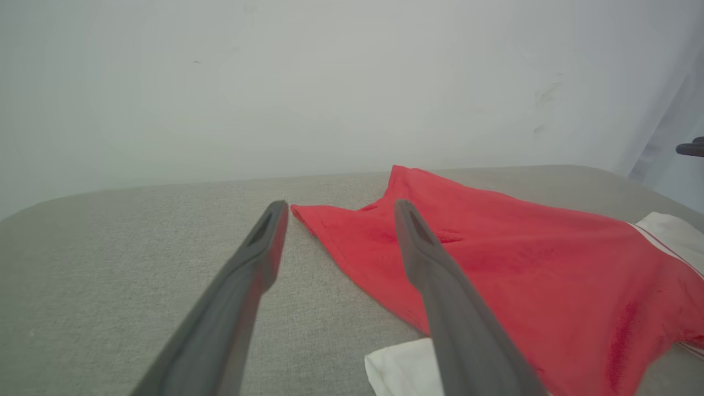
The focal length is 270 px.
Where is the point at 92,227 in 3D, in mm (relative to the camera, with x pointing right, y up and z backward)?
(-307, -46, -306)

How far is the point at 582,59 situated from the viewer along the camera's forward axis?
2.175ft

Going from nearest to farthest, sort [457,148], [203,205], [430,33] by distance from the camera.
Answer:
[203,205] → [430,33] → [457,148]

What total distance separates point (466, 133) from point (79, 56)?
32.97 inches

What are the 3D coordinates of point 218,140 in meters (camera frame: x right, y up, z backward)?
(-0.284, 0.105, -0.577)

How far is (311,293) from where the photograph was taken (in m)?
0.23

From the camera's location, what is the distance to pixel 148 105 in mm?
516

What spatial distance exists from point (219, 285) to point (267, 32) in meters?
0.56

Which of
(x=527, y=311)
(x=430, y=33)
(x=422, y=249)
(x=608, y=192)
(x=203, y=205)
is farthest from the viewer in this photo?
(x=430, y=33)

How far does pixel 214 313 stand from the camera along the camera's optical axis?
61mm

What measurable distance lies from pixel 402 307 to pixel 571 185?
44.8 centimetres

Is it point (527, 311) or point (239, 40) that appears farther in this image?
point (239, 40)

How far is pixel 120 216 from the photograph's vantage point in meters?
0.33

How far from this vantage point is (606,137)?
0.81 m

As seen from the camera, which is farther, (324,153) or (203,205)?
(324,153)

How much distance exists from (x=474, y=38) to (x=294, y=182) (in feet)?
1.69

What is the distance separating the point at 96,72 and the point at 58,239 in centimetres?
35.6

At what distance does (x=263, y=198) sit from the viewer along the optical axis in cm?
37.6

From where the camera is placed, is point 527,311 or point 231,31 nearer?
point 527,311

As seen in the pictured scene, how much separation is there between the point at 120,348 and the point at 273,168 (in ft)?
1.57

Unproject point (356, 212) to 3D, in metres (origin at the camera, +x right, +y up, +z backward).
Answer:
(0.008, -0.028, -0.319)

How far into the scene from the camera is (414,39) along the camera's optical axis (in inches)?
22.14

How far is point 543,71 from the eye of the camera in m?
0.66
